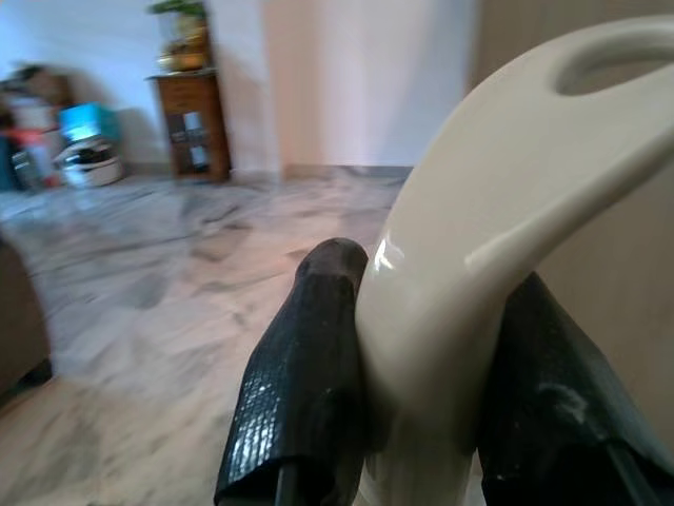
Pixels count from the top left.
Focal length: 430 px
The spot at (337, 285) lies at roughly 6.8 centimetres from the camera.
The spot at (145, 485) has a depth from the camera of 89.7 centimetres.
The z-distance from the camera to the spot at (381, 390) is 6.1 centimetres.
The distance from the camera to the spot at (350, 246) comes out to 8.2 centimetres.
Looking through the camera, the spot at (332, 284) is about 6.8 centimetres away.
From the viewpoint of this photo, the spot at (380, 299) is 6.0 centimetres away.
